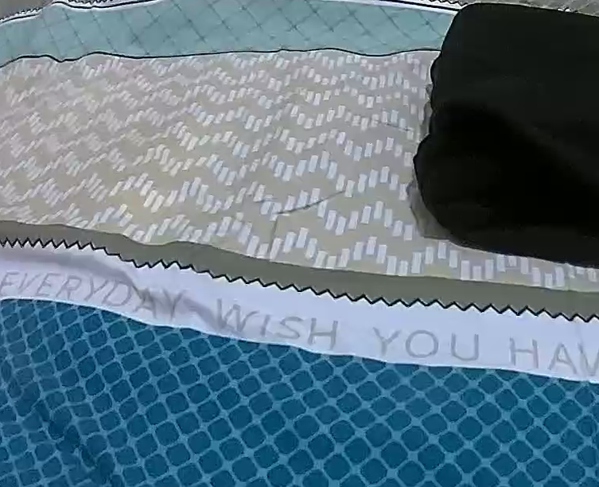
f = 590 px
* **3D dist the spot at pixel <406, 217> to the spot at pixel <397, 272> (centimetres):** 4.6
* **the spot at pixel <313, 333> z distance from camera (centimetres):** 29.2
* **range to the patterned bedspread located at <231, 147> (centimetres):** 41.3
